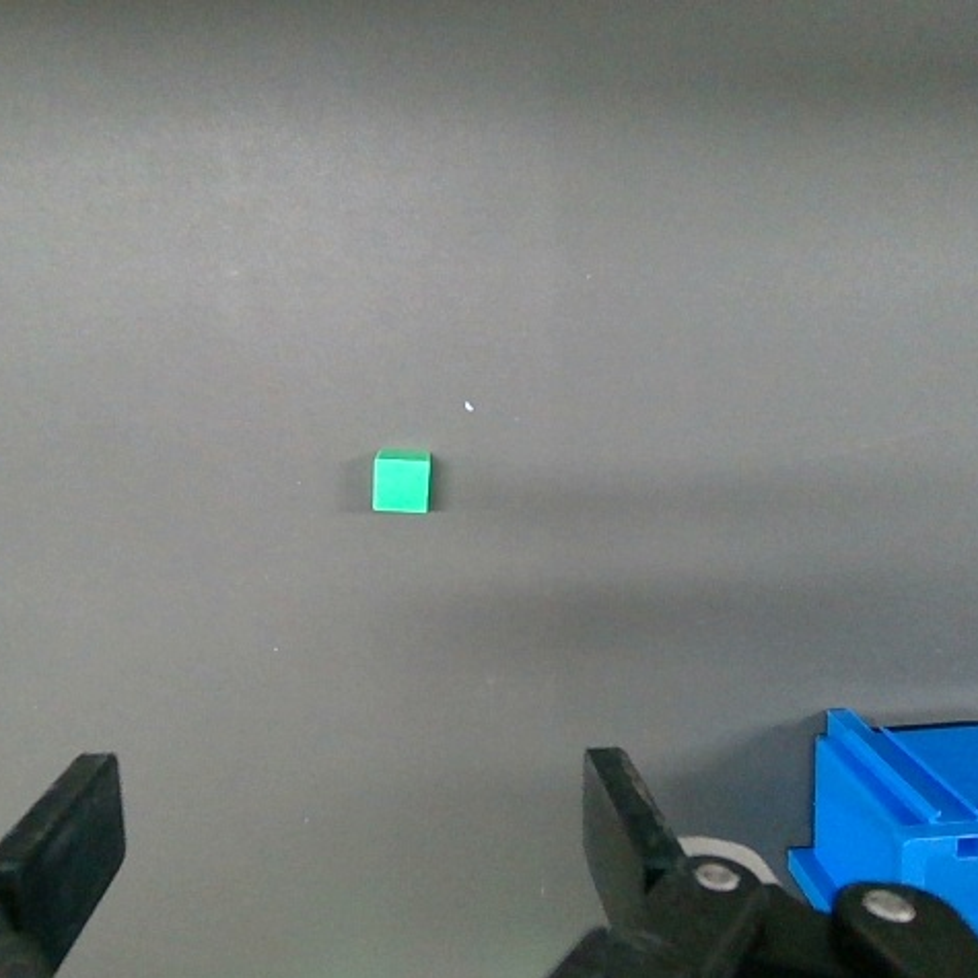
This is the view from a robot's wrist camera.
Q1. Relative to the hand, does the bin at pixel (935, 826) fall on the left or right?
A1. right

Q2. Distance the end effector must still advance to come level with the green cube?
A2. 36.5 cm

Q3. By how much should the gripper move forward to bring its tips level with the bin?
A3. 27.6 cm

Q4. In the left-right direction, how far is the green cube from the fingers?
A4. right by 0.6 cm

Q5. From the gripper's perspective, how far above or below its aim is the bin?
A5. down by 14.7 cm

